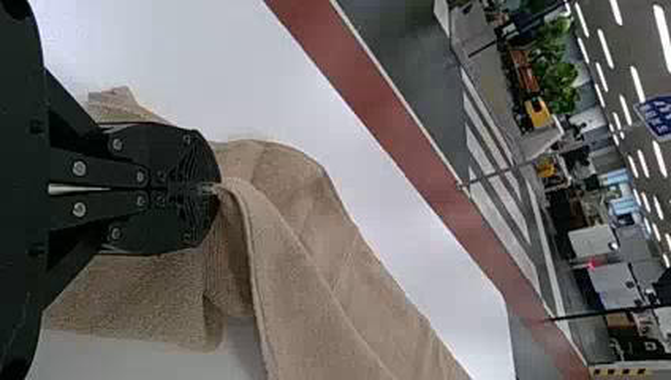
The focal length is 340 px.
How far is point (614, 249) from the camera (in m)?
7.154
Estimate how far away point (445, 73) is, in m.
5.001
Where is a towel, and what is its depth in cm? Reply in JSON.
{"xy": [282, 271], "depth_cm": 29.7}
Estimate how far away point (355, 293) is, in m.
0.407
